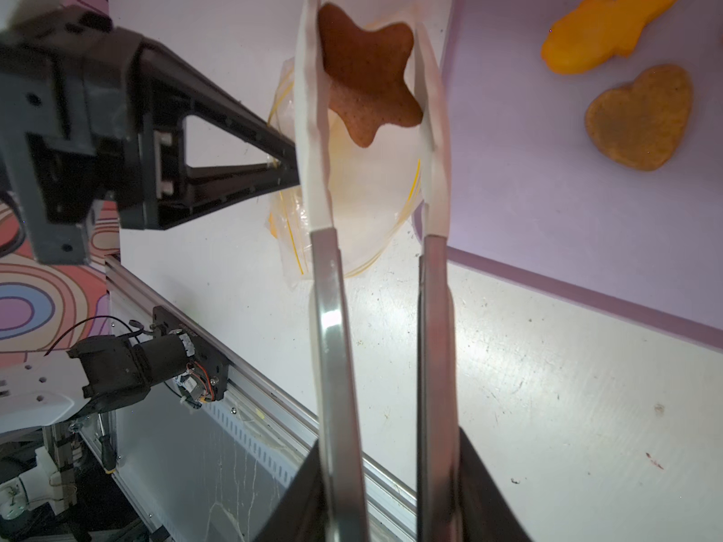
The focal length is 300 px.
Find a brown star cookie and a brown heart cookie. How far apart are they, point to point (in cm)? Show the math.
Brown star cookie: at (375, 89), depth: about 12.1 cm
Brown heart cookie: at (637, 117), depth: about 18.0 cm
Offset in the image plane: about 15.3 cm
Depth offset = 18.0 - 12.1 = 5.9 cm
Distance = sqrt(offset in the image plane^2 + depth offset^2) = sqrt(15.3^2 + 5.9^2) = 16.4 cm
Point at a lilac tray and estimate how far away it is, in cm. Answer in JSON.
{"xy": [703, 247], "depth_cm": 18.1}
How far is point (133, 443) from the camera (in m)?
0.667
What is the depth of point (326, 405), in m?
0.071
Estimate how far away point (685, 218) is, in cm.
18.4
